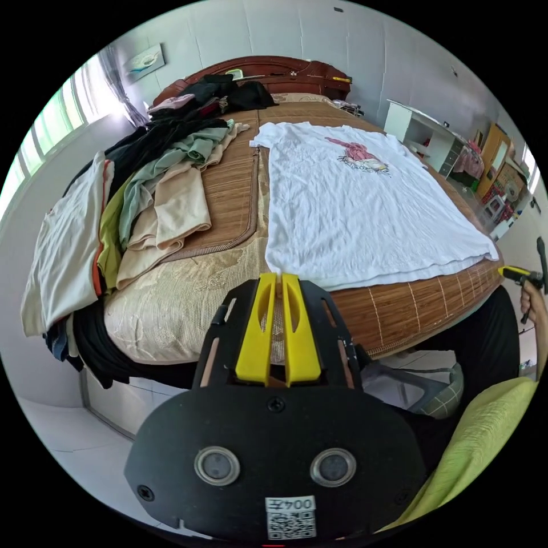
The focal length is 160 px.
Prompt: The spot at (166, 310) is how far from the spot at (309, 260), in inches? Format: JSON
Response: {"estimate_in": 8.2}

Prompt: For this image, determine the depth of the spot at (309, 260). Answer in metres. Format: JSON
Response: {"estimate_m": 0.226}

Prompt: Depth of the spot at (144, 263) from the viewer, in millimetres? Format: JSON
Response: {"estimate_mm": 264}

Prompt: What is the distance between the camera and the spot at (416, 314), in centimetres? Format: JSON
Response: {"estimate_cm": 17.7}

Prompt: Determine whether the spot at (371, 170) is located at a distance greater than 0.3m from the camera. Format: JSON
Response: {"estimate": true}

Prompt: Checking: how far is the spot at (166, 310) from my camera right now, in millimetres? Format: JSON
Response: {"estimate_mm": 188}

